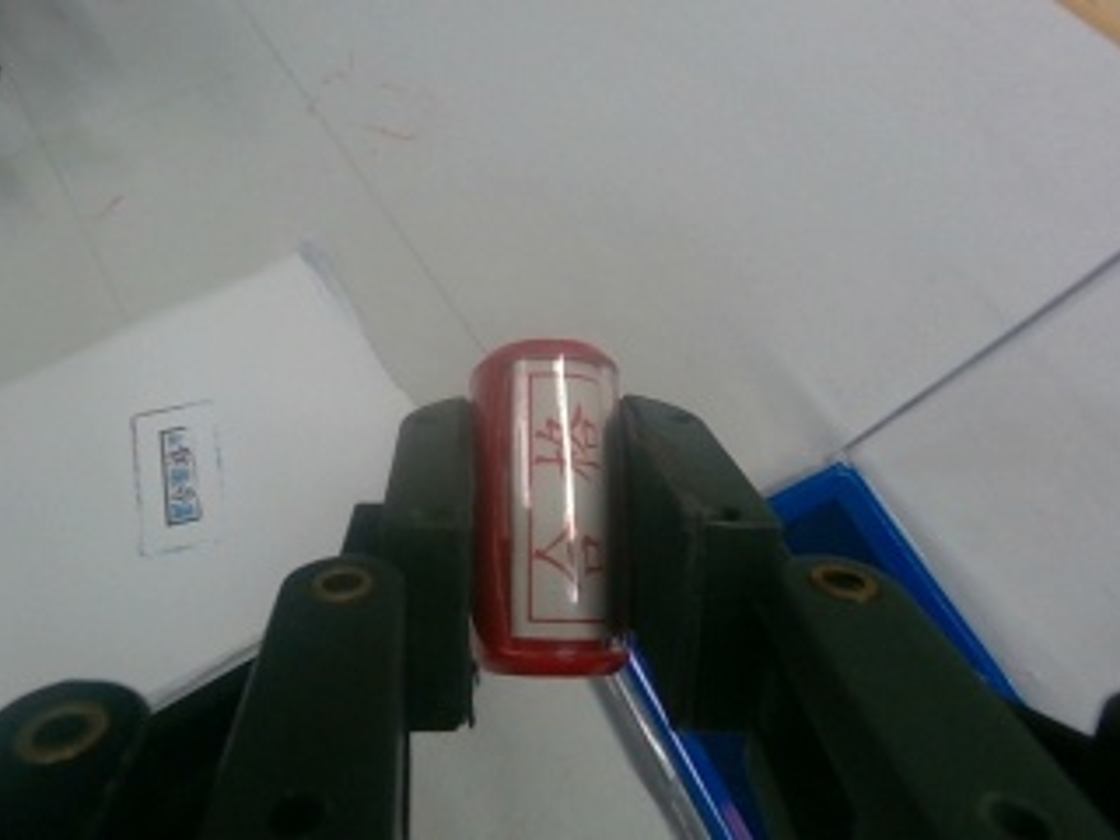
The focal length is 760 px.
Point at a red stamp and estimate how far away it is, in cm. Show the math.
Position in the image: (540, 505)
Opposite edges: (542, 340), (550, 673)
Apparent span = √((550 - 542)² + (673 - 340)²) = 333 px
Actual span ≈ 4.5 cm
Distance = focal length × actual span / apparent span = 760 × 4.5 / 333 = 10.3 cm
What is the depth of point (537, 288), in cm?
24.7
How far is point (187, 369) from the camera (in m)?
0.23
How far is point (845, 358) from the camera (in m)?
0.24
